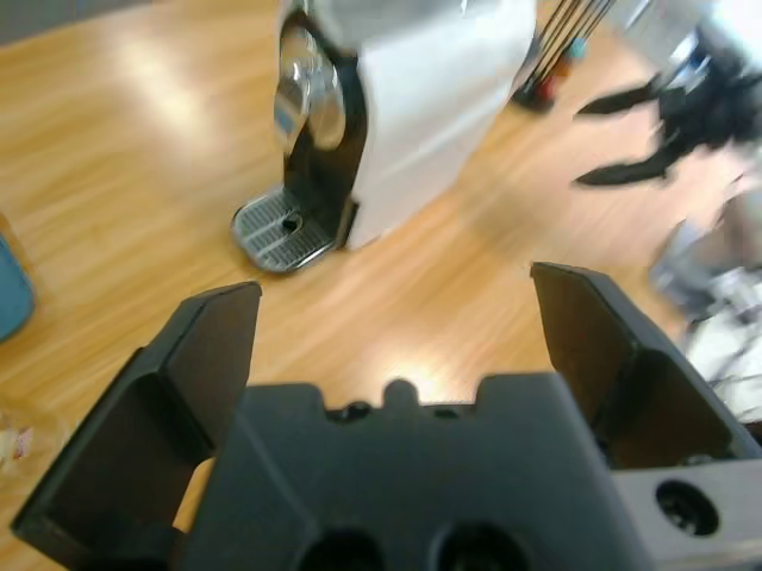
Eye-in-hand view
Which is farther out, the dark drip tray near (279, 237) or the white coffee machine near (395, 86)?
The dark drip tray.
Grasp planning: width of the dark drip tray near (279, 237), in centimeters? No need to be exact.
9 cm.
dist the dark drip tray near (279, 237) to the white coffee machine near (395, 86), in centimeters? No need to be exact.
19 cm.
